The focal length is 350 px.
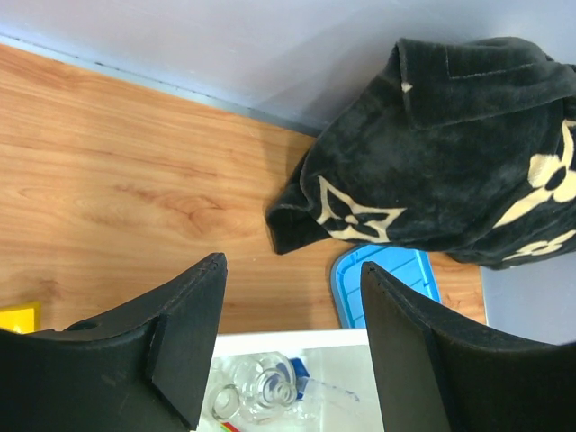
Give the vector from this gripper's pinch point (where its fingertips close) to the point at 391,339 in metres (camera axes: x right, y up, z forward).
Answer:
(0.028, -0.015, -0.053)

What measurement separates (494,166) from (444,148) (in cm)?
5.9

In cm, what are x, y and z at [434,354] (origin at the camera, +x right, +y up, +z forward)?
(2.7, -2.6, 6.8)

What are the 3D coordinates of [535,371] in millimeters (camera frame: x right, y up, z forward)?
(31, -19, 44)

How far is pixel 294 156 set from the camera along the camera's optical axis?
1.779ft

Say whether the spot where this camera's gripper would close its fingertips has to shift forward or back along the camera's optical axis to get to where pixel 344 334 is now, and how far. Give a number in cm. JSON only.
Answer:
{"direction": "forward", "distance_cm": 15.4}

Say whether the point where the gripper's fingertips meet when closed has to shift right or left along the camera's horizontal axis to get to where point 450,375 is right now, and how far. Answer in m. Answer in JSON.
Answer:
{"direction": "right", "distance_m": 0.028}

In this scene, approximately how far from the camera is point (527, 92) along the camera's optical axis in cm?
31.6

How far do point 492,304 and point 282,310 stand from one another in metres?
0.63

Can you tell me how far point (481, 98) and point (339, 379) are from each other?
0.39 m

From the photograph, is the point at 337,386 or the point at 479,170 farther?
the point at 337,386

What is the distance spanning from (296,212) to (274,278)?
0.10 meters

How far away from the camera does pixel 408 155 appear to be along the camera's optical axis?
39.4 centimetres

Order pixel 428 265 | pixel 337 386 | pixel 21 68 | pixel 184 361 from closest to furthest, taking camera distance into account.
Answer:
pixel 184 361, pixel 21 68, pixel 337 386, pixel 428 265

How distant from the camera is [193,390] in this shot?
0.341 feet

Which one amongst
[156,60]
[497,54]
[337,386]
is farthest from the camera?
[337,386]

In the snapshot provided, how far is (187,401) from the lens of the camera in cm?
9.9

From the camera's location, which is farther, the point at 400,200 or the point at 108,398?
the point at 400,200

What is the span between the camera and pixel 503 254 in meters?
0.55

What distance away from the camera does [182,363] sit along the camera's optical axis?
94 millimetres

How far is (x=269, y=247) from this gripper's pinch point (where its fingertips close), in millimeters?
339

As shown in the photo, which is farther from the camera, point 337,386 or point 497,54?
point 337,386

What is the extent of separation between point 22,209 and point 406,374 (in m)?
0.38

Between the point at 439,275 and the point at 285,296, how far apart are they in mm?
377

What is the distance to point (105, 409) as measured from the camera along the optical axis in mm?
61

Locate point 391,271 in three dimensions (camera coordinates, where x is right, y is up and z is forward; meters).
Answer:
(0.169, -0.090, 0.608)

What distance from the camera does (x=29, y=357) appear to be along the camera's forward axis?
0.04m
